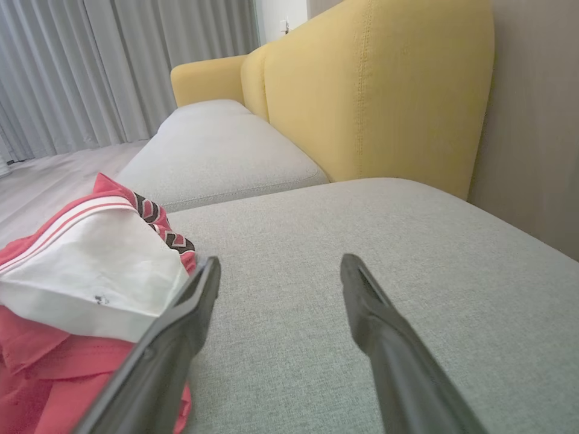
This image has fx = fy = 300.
Find the distance between the surface at (340, 42) and the camera. [centimetres]
61.7
How far is the surface at (371, 287) from me, looking through this camera? [centimetres]
9.0
Which is nearer in depth, the surface at (165, 95) or the surface at (336, 119)?
surface at (336, 119)
what depth is the surface at (290, 134) at
[centimetres]
112.7
What's the depth to the surface at (502, 413)? [centimetres]
16.5
What depth does the camera see the surface at (15, 121) at? [centimetres]
307.9
What's the spatial distance between the surface at (340, 42) and the surface at (502, 413)? [centimetres]
64.5
